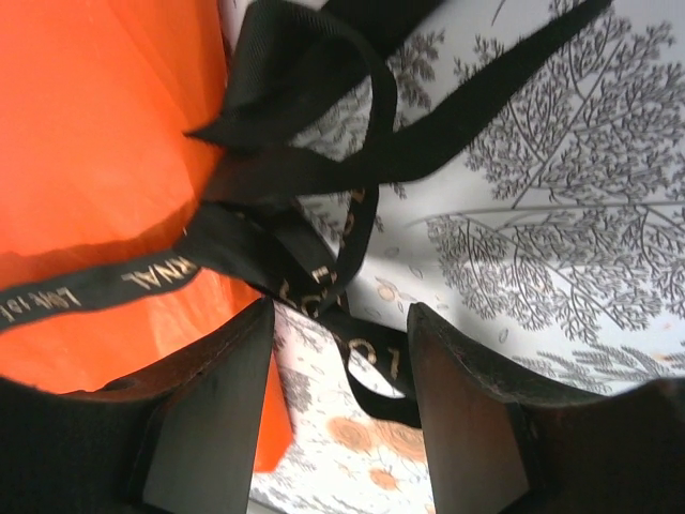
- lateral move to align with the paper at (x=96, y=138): Left: 0.090m.
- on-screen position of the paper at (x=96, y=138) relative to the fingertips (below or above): Above.
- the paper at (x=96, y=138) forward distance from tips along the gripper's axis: 0.050m.
